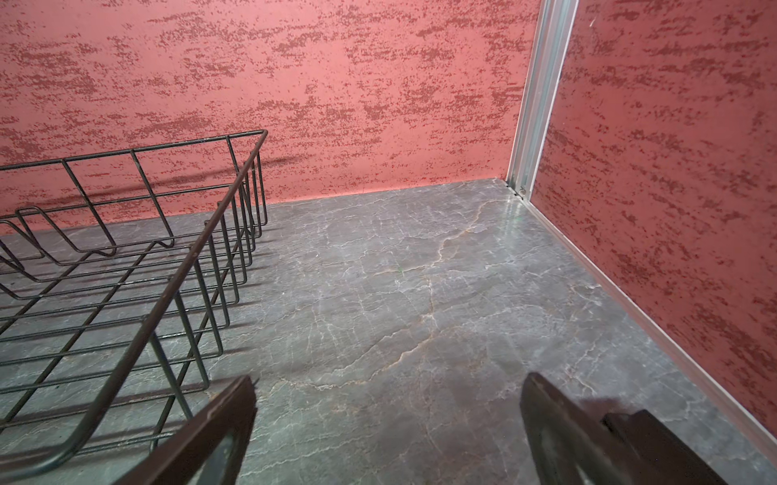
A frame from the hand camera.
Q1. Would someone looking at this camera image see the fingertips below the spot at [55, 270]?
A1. Yes.

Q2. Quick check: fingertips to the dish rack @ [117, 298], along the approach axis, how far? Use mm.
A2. Something like 180 mm.

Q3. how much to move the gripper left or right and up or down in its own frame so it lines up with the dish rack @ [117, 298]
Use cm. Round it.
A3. The gripper should go 29 cm to the left and 11 cm down.

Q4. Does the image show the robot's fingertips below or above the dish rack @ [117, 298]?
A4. The robot's fingertips appear below the dish rack @ [117, 298] in the image.

